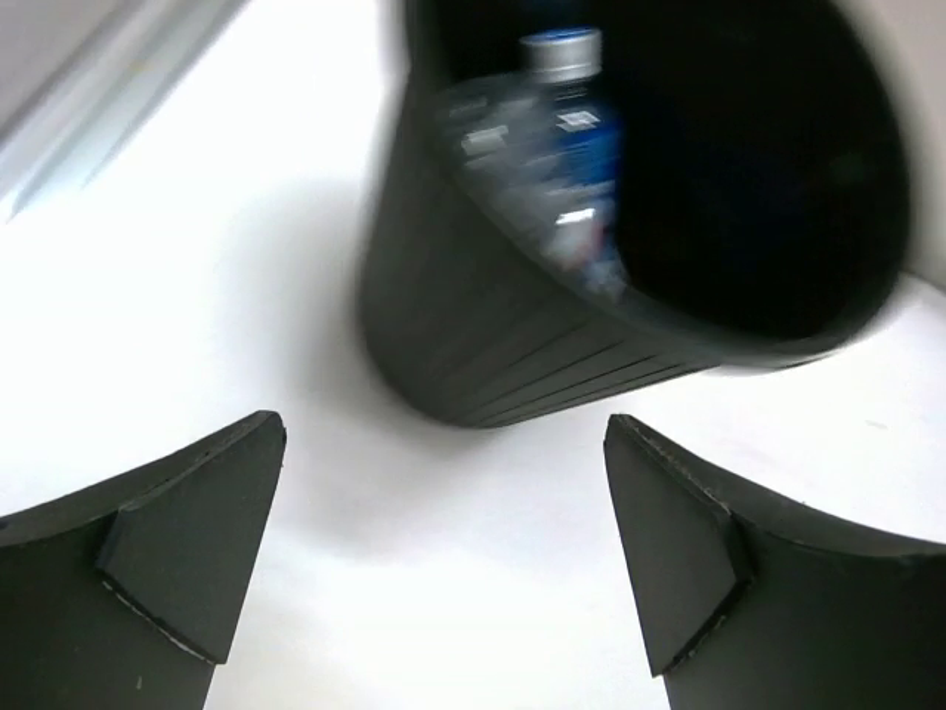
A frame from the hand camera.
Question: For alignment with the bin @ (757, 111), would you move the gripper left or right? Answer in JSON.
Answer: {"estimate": "right"}

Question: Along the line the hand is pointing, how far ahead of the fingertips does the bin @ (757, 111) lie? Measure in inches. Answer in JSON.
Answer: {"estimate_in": 8.7}

